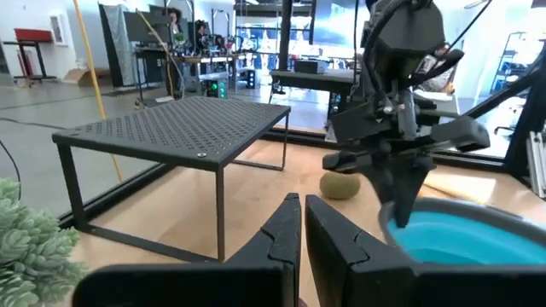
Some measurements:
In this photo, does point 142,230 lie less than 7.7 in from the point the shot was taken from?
no
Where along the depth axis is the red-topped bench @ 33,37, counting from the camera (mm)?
The depth is 4978 mm.
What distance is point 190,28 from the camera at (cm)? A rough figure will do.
422 cm, roughly.
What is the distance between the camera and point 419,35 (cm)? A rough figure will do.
I'd estimate 26 cm.
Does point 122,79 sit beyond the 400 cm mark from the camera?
yes
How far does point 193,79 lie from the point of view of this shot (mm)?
4771 mm, roughly.
